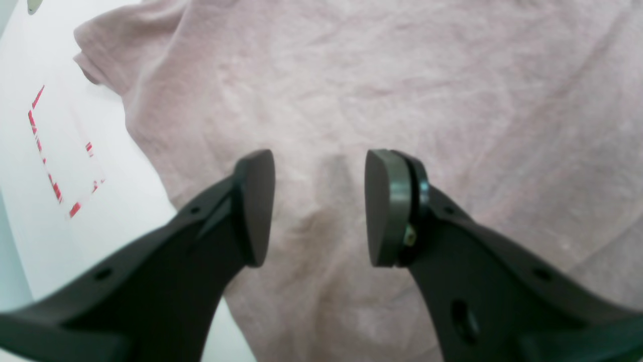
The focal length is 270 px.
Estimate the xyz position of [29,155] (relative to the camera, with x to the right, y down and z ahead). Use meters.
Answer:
(-0.351, -0.034, 0.316)

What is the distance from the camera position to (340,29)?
157 mm

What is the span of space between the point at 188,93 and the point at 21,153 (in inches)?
11.72

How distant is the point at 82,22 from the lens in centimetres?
25.7

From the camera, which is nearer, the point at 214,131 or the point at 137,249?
the point at 137,249

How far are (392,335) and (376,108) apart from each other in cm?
12.6

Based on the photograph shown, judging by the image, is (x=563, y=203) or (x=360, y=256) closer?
(x=563, y=203)

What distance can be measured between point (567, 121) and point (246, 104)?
17.4cm

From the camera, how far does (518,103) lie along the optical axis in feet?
0.414

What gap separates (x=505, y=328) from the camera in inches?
2.20

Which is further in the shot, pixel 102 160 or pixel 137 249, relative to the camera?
pixel 102 160

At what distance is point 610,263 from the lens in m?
0.114

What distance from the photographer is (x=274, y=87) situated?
0.175 m

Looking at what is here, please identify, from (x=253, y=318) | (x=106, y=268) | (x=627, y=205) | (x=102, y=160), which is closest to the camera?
(x=106, y=268)

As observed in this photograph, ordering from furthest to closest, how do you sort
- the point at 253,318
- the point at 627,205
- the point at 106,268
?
the point at 253,318, the point at 627,205, the point at 106,268

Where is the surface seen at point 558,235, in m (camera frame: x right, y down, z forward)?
(0.104, 0.023, 0.121)

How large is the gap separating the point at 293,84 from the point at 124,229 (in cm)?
20.6

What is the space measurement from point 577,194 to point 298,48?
162 millimetres

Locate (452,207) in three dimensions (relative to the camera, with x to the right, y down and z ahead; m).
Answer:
(0.039, 0.007, 0.084)

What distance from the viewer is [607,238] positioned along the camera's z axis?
4.50 inches

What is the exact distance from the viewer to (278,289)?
0.179m

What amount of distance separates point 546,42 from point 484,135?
47 millimetres

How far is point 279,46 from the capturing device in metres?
0.172
